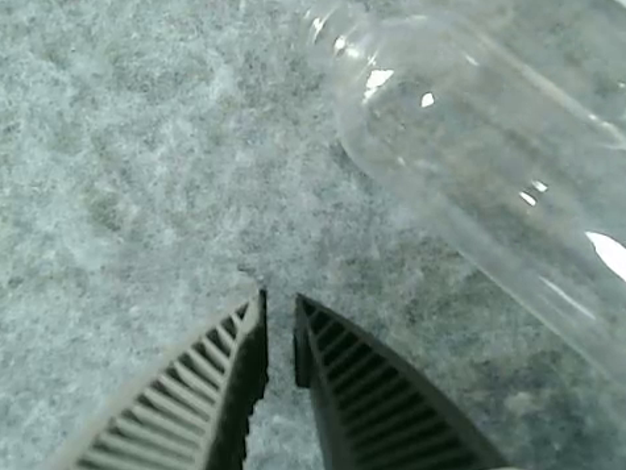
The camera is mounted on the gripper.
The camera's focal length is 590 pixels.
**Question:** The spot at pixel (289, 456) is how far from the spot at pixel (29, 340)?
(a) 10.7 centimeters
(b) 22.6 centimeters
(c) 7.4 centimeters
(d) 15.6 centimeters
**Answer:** (c) 7.4 centimeters

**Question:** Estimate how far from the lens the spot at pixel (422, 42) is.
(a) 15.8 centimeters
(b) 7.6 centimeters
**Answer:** (a) 15.8 centimeters

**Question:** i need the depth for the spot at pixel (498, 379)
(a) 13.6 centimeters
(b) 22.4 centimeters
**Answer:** (a) 13.6 centimeters

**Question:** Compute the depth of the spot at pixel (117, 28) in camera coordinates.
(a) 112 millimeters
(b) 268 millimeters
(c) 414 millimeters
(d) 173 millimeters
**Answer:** (d) 173 millimeters

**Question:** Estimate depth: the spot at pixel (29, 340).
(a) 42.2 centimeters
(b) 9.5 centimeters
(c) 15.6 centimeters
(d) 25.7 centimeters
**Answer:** (c) 15.6 centimeters

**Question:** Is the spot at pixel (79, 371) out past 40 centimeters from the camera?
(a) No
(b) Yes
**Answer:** (a) No

